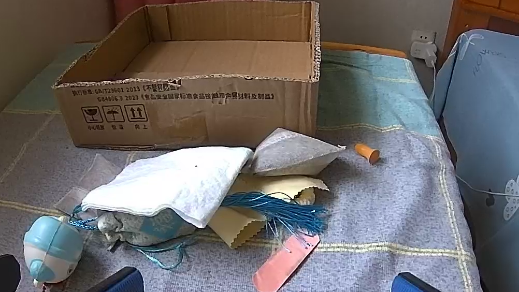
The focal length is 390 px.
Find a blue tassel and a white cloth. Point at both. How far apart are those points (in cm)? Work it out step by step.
Blue tassel: at (286, 213), depth ~ 30.0 cm
White cloth: at (191, 182), depth ~ 26.8 cm
Gap across the image ~ 7.2 cm
Depth gap = 30.0 - 26.8 = 3.2 cm
Total distance = sqrt(gap across the image**2 + depth gap**2) = sqrt(7.2**2 + 3.2**2) = 7.9 cm
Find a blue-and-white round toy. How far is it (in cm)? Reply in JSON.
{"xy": [53, 245], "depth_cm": 23.9}
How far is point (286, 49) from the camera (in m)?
0.508
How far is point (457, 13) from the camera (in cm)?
97.0
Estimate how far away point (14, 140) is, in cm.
39.3
